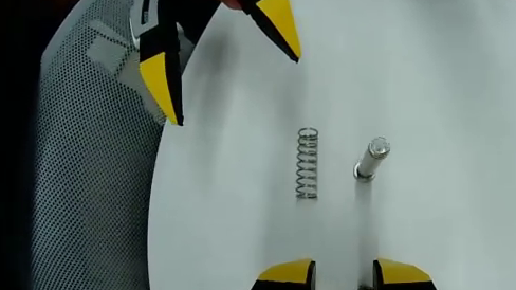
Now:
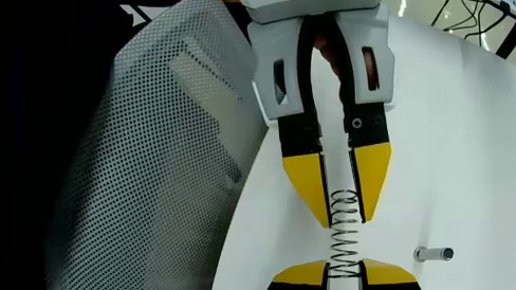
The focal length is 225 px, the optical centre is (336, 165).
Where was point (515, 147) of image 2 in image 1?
[473, 38]
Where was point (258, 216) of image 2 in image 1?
[170, 167]
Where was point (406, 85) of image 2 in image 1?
out of view
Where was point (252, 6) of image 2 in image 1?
moved
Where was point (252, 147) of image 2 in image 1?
hidden
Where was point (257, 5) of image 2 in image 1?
moved
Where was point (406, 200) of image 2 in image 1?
[331, 105]
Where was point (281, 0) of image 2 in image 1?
moved
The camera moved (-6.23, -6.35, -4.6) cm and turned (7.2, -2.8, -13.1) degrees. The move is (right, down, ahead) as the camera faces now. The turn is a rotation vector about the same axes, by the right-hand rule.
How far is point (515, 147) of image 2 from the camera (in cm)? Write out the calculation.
In image 1: (473, 38)
Lens distortion: too large to triangulate
Depth ~ 27.3 cm
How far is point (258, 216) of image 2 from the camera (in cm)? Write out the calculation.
In image 1: (170, 167)
Lens distortion: too large to triangulate
Depth ~ 22.0 cm
